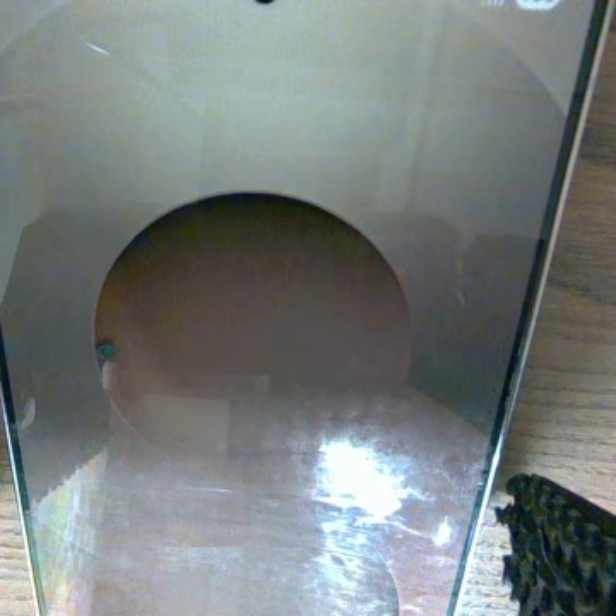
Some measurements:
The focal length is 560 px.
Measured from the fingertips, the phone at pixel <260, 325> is 3.3 centimeters away.
